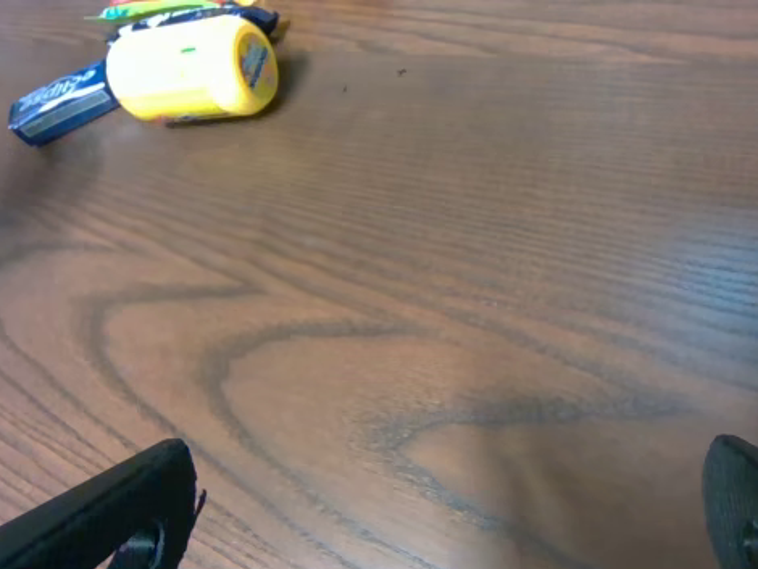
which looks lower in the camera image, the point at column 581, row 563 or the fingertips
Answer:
the point at column 581, row 563
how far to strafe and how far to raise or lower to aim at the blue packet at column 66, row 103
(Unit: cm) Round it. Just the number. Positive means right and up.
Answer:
-27, 4
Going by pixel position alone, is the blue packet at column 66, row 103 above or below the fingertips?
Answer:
above
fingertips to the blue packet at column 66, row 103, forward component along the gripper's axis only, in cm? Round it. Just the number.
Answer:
33
